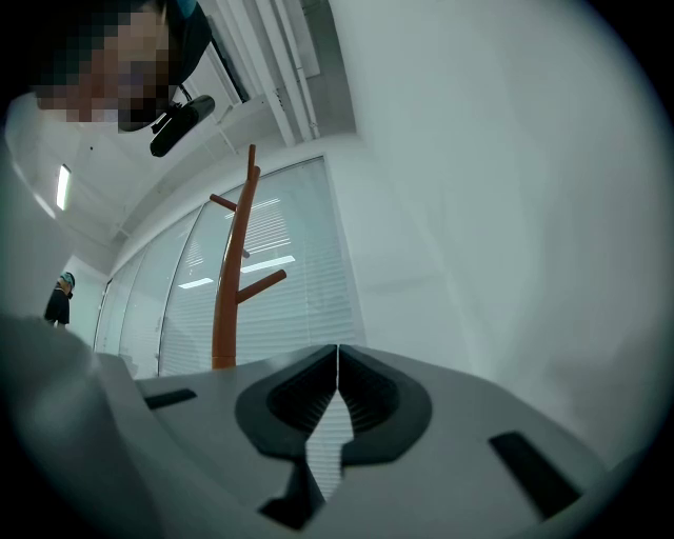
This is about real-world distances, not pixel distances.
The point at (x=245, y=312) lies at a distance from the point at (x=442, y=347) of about 61.5 cm.
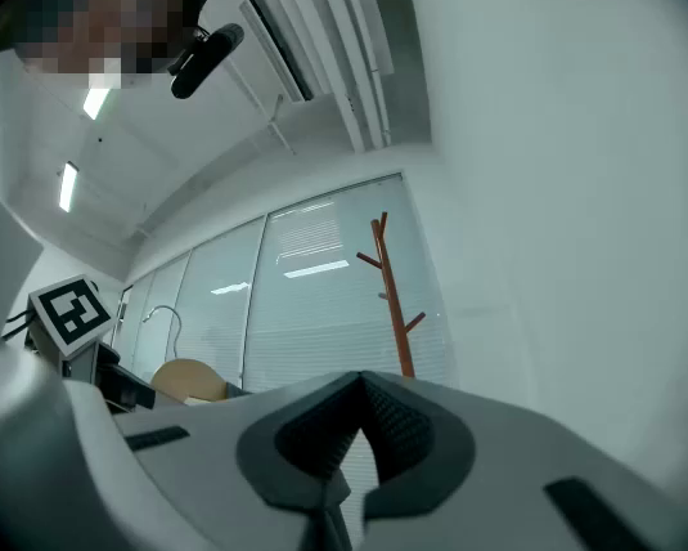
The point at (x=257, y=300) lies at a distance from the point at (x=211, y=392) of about 87.3 cm.
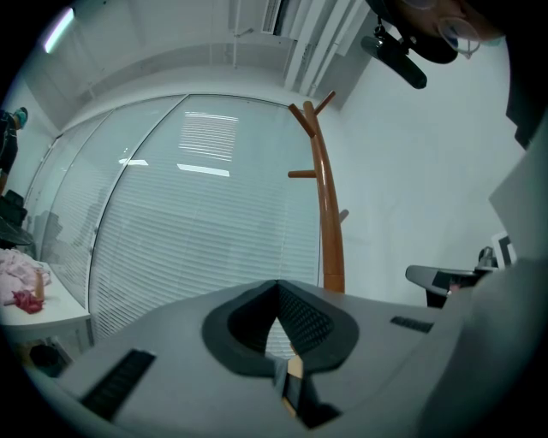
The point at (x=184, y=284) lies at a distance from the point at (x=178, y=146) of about 55.9 cm.
